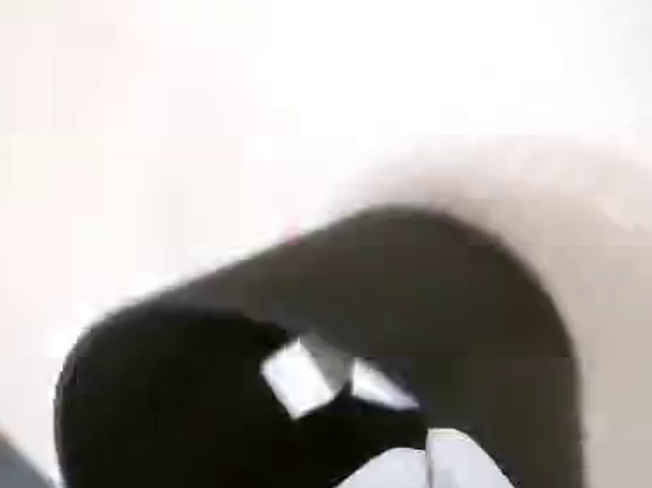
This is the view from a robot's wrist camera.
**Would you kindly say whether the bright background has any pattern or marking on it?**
It looks plain, with no clear pattern, only soft shading.

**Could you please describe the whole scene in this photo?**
A dark, rounded object with a black opening fills much of the lower part of the photo, with small white angular shapes showing against it. Pale, rounded tips, likely the gripper's fingers, reach in from the bottom edge. The background is a bright, plain, off-white surface with a soft shadow on the right.

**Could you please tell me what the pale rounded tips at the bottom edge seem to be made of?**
They look as if they could be made of plastic or rubber, though the blur makes it hard to be certain.

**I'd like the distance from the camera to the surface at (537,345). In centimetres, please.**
16.5

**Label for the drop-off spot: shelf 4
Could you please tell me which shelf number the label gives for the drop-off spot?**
The label gives shelf 4.

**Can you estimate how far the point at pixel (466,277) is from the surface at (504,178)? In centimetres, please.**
4.4

